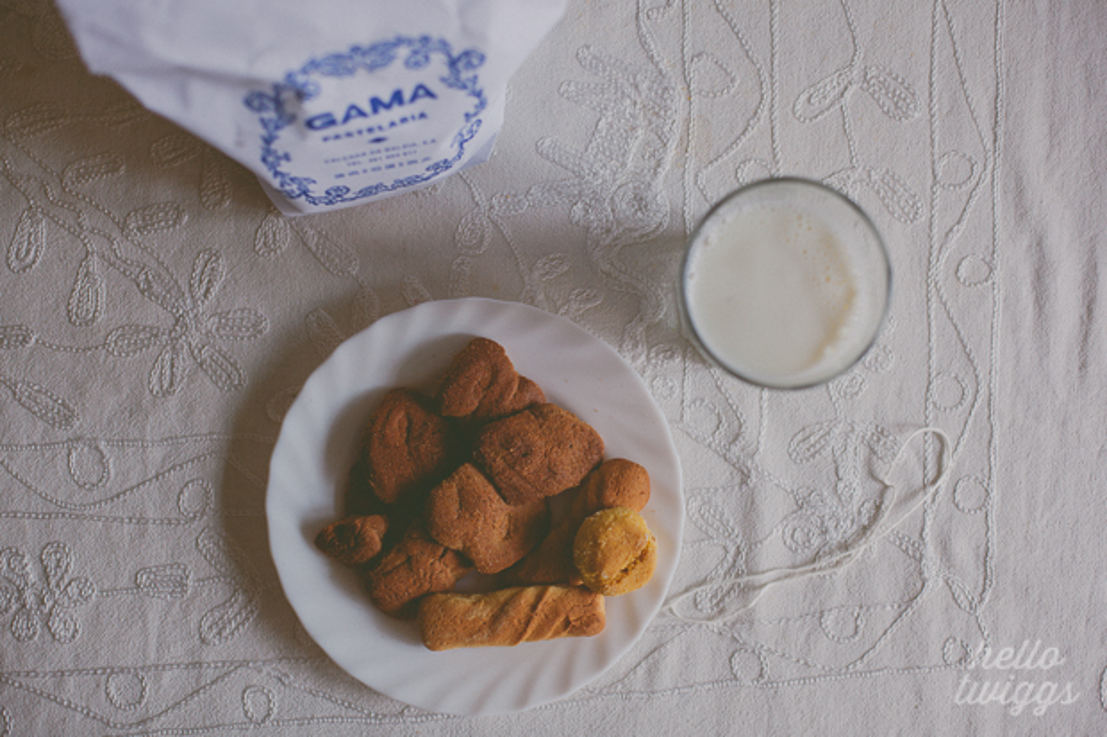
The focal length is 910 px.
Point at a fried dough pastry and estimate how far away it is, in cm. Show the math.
Position in the image: (509, 616)
Opposite edges: (420, 623), (604, 609)
Size in the image = √((604 − 420)² + (623 − 609)²) = 185 px
True size ≈ 7.9 cm
Depth = focal length × true size / size in the image = 910 × 7.9 / 185 = 38.9 cm
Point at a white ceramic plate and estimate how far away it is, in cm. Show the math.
Position in the image: (334, 452)
Opposite edges: (395, 698), (524, 306)
Size in the image = √((524 − 395)² + (698 − 306)²) = 413 px
True size ≈ 18.3 cm
Depth = focal length × true size / size in the image = 910 × 18.3 / 413 = 40.3 cm
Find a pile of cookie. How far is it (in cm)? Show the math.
Position in the image: (491, 509)
Opposite edges: (359, 459), (652, 573)
Size in the image = √((652 − 359)² + (573 − 459)²) = 314 px
True size ≈ 13.6 cm
Depth = focal length × true size / size in the image = 910 × 13.6 / 314 = 39.4 cm
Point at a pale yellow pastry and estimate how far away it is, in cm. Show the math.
Position in the image: (615, 552)
Opposite edges: (611, 507), (616, 595)
Size in the image = √((616 − 611)² + (595 − 507)²) = 88 px
True size ≈ 3.7 cm
Depth = focal length × true size / size in the image = 910 × 3.7 / 88 = 38.3 cm
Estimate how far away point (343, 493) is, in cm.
40.7
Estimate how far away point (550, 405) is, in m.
0.397
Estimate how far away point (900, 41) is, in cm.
43.7
